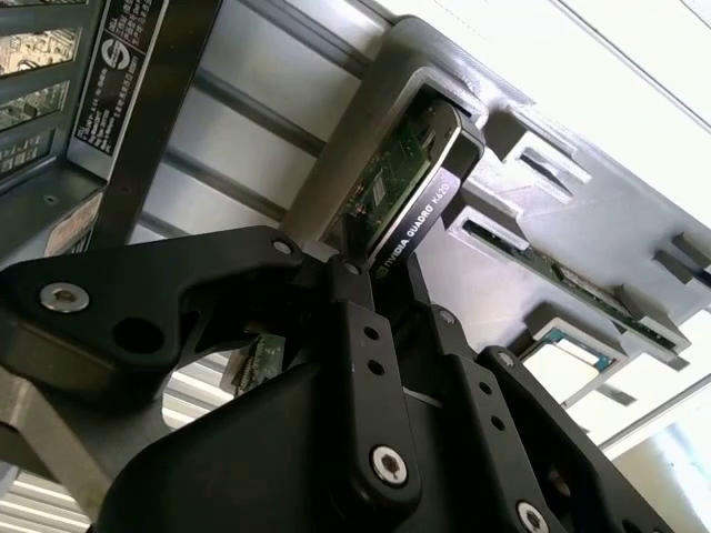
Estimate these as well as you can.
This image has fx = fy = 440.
Judging by depth only, is the point at (583, 463) nearer to the viewer than the point at (653, 77)?
Yes

Assess if the point at (587, 89) is at a larger distance from the camera than the gpu near (406, 183).
Yes

Please tell me the depth of the point at (44, 269) as seen from the camera.
2.7 inches

how far is the gpu near (406, 183) from the point at (587, 89) in real life
4.1 inches

Distance from camera to the point at (70, 157): does it exceed 5 inches?
Yes

